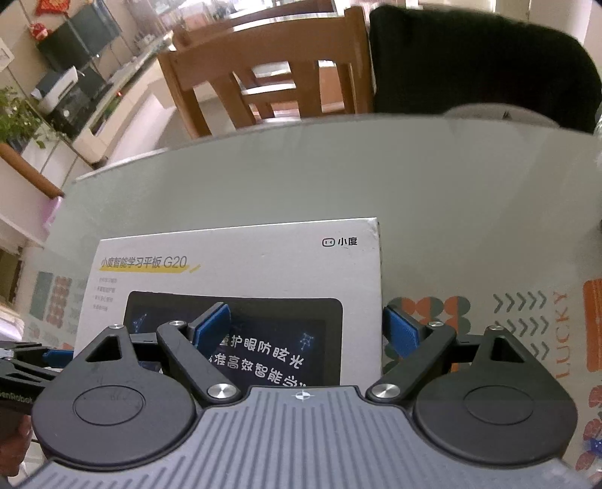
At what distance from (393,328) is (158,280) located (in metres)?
0.14

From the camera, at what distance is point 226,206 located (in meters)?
0.33

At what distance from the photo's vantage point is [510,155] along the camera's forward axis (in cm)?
26.9

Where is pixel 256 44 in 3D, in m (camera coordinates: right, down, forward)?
(-0.086, -0.345, 0.395)

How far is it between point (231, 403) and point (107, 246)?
0.19 metres

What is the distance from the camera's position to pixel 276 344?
0.13m

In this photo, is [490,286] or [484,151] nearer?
[490,286]

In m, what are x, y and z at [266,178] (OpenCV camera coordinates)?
(-0.048, -0.078, 0.334)

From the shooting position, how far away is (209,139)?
0.40 meters

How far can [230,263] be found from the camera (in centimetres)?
14.7

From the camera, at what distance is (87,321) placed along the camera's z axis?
0.16 m

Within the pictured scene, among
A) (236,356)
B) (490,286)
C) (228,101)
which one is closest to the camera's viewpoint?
(236,356)

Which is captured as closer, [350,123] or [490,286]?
[490,286]

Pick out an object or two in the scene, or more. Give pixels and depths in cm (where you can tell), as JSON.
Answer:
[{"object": "wooden chair", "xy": [264, 76]}, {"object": "black-draped chair", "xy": [481, 64], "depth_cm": 29.3}]

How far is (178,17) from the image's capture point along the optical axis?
8.254 ft

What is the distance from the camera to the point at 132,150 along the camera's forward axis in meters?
1.86

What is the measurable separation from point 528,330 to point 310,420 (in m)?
0.26

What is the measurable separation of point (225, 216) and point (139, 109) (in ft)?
9.08
